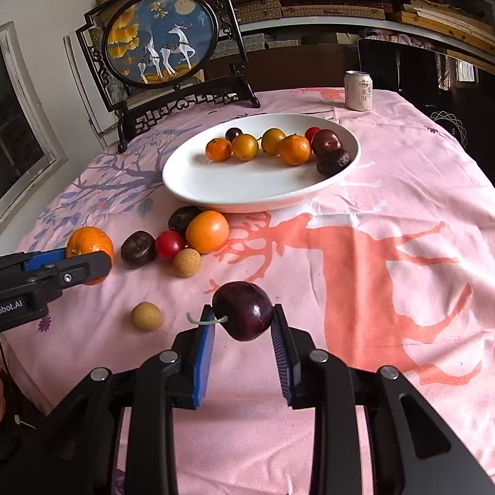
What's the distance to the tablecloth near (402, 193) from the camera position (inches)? 8.4 in
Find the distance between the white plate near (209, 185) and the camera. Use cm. 28.5 cm
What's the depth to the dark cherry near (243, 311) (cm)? 10.4 cm
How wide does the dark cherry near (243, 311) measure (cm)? 2.6 cm
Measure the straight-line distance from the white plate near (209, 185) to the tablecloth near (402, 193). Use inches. 9.0 in
